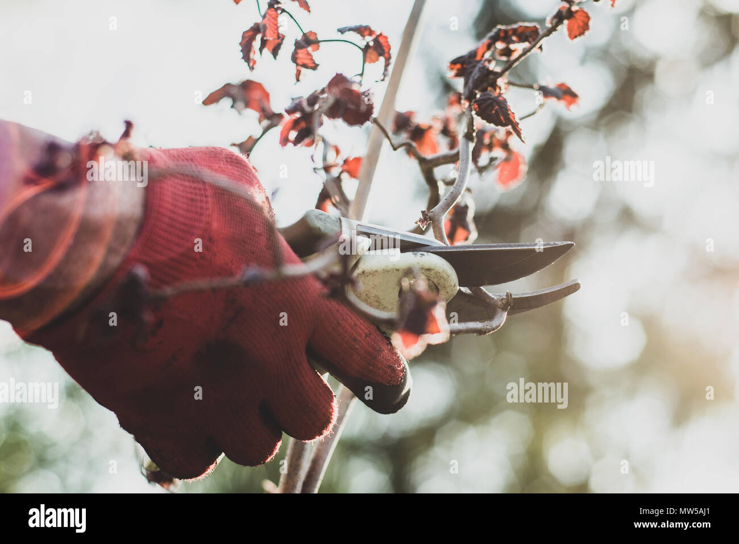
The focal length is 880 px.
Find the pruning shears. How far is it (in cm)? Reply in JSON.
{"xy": [434, 265], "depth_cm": 30.6}
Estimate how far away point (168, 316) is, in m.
0.271
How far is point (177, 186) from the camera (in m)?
0.270
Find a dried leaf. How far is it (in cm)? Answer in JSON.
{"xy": [495, 111], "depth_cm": 36.1}
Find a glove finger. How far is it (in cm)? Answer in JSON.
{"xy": [360, 358], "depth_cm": 30.6}
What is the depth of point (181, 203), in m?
0.269
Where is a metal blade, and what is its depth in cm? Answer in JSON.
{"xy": [497, 261], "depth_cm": 32.3}
